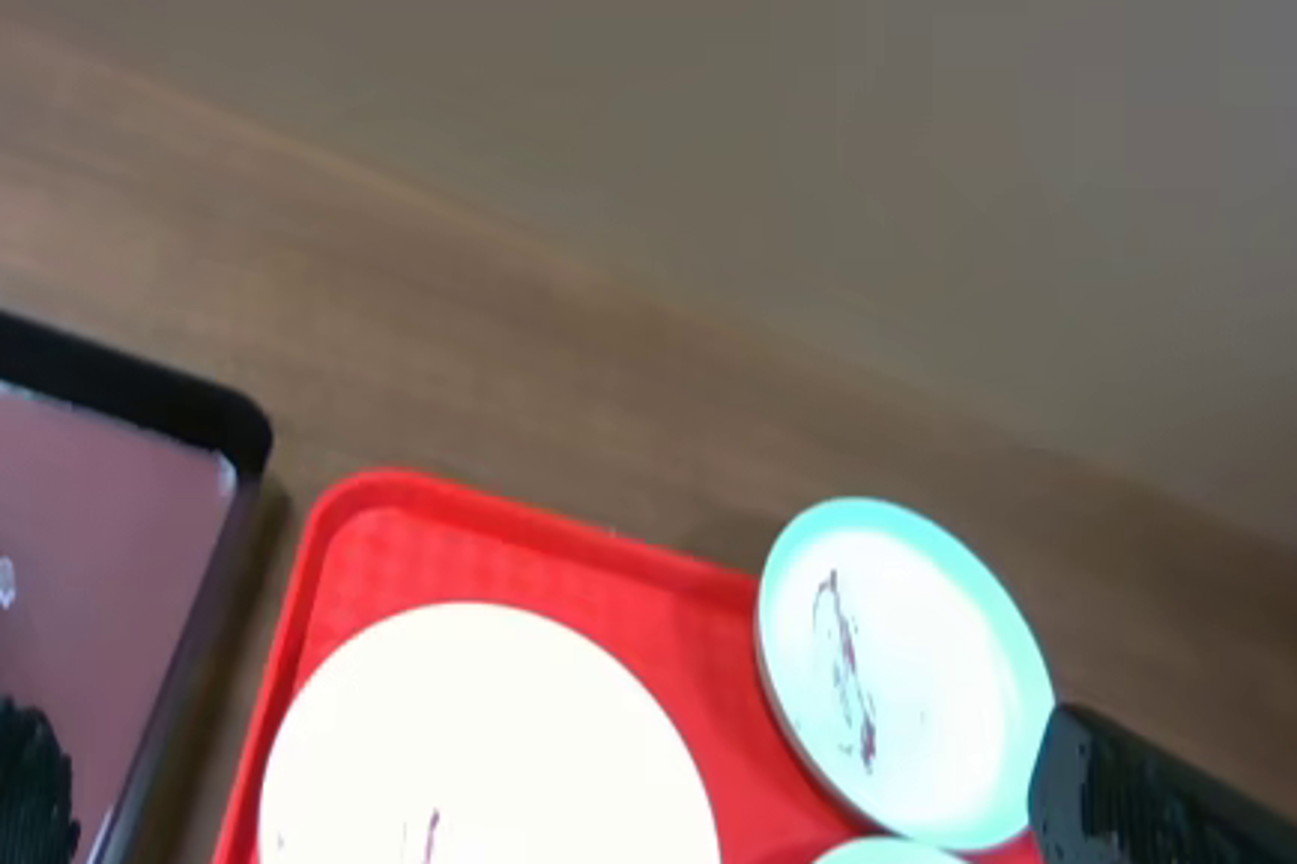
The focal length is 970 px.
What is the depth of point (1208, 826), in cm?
7.1
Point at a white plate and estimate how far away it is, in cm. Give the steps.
Position in the image: (485, 817)
Endpoints: (267, 777), (697, 777)
Apparent span = 697 - 267 = 430 px
True span ≈ 17.7 cm
Depth = focal length * true span / apparent span = 970 * 17.7 / 430 = 39.9 cm
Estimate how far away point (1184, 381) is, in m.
0.70
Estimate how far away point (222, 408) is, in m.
0.42
